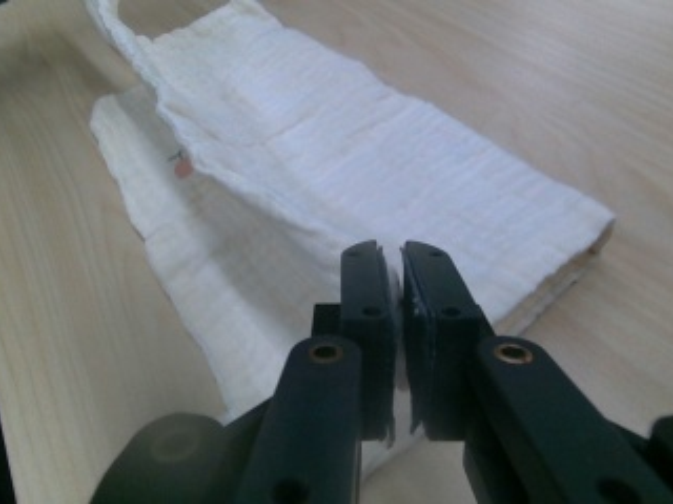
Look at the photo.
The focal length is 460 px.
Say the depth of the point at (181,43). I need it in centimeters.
28.7
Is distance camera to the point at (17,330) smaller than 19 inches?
yes
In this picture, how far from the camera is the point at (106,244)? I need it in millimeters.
222
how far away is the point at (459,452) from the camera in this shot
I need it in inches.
5.4
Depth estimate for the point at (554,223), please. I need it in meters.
0.157
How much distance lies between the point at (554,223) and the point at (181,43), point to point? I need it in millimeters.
248
